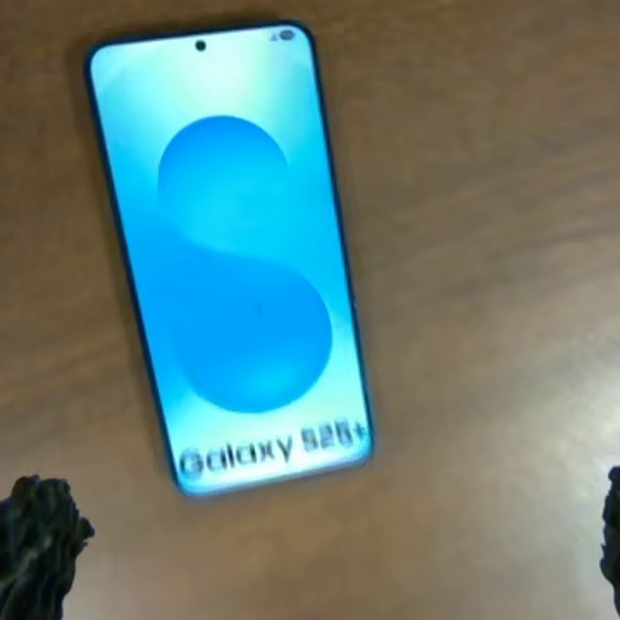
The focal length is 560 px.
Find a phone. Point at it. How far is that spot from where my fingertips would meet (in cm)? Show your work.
Where the fingertips would meet: pixel (340, 509), depth ≈ 9.5 cm
Phone: pixel (209, 109), depth ≈ 18.4 cm
Forward = object depth - fingertip depth = 18.4 - 9.5 = 8.9 cm
Right of the fingertips ≈ -4.4 cm
Down from the fingertips ≈ -10.0 cm
Straight-line distance = √(forward² + right² + down²) = √(8.9² + (-4.4)² + (-10.0)²) = 14.1 cm
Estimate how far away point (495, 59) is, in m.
0.21
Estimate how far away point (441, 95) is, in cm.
20.6
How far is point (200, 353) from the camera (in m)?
0.20
